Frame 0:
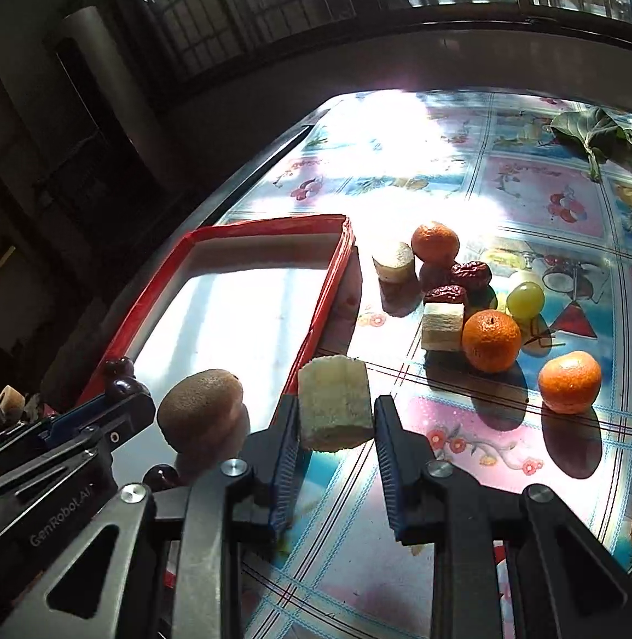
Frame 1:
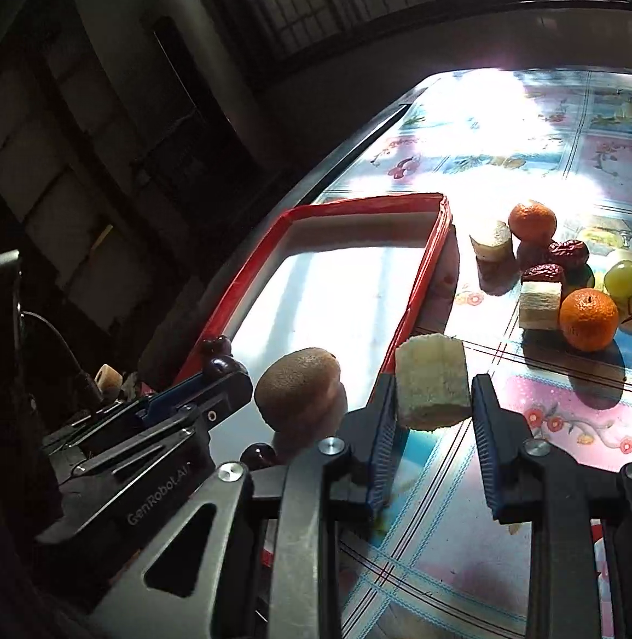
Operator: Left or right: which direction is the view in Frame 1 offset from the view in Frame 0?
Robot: Left.
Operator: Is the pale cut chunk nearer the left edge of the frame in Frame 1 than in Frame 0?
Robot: No.
